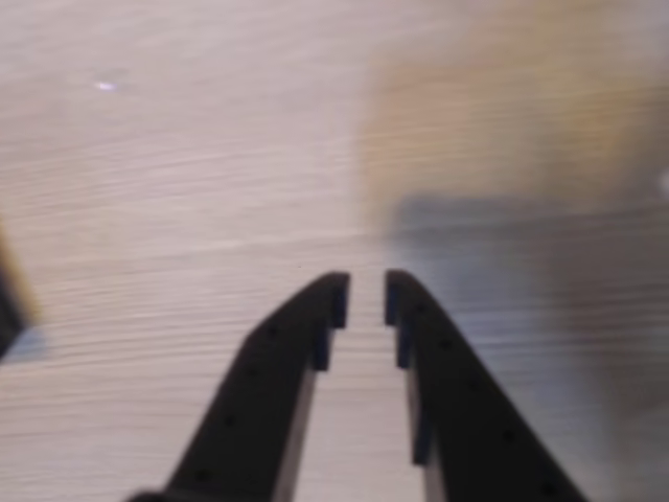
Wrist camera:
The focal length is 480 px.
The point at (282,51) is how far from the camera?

0.129 m

